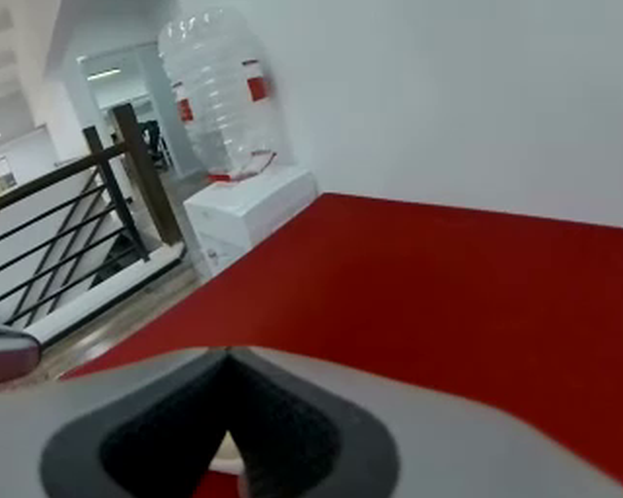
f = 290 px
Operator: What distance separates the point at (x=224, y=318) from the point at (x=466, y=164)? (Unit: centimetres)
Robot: 57
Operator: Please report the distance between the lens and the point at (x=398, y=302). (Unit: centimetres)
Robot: 49
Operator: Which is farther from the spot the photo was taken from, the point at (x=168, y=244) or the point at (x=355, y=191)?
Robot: point at (x=168, y=244)
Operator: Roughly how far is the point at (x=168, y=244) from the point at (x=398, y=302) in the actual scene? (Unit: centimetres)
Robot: 215
